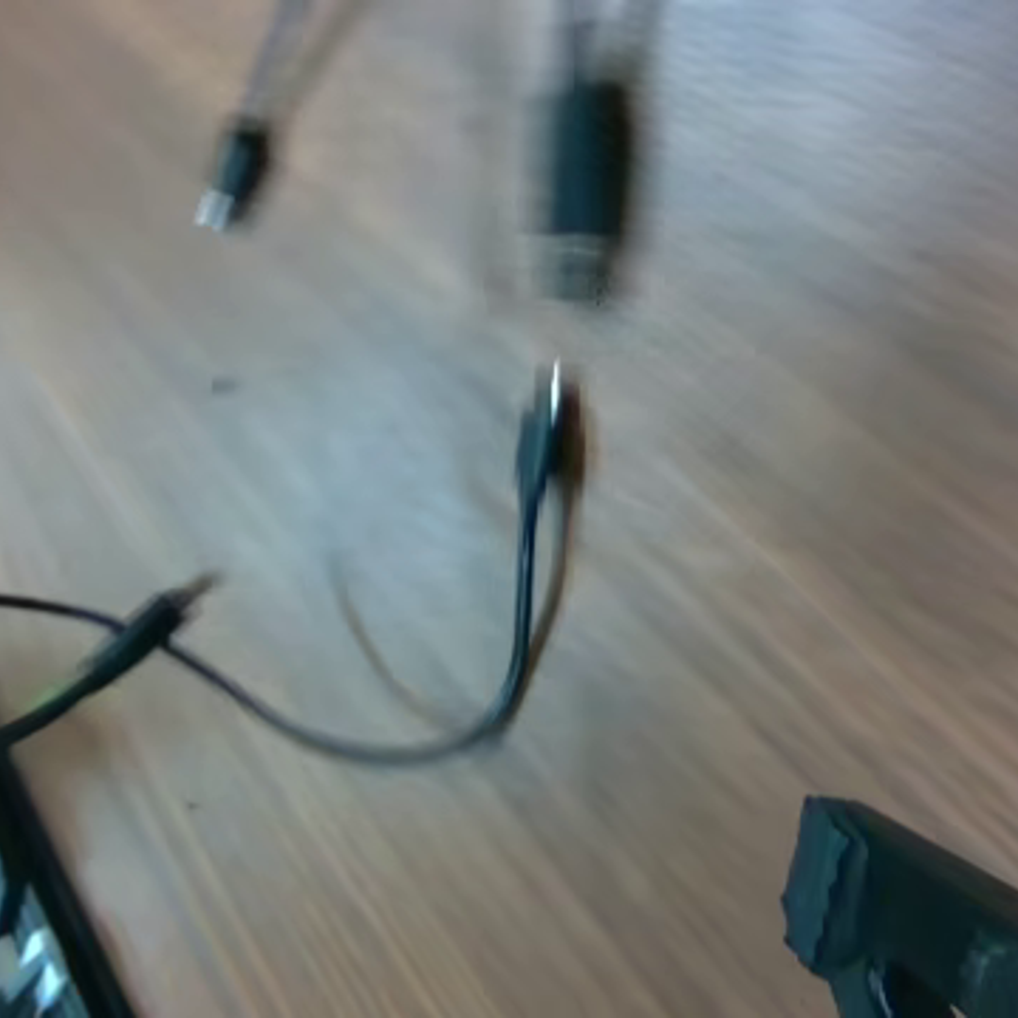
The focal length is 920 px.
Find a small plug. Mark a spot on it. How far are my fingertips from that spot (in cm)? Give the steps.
Where the fingertips would meet: at (381, 843), depth ~ 9.5 cm
Small plug: at (238, 173), depth ~ 25.8 cm
Ahead = object depth - fingertip depth = 25.8 - 9.5 = 16.3 cm
Right of the fingertips ~ -4.1 cm
Down from the fingertips ~ -12.9 cm
Straight-line distance = sqrt(ahead**2 + right**2 + down**2) = sqrt(16.3**2 + (-4.1)**2 + (-12.9)**2) = 21.2 cm
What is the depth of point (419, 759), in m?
0.24
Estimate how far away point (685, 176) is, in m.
0.16
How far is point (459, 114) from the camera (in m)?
0.20
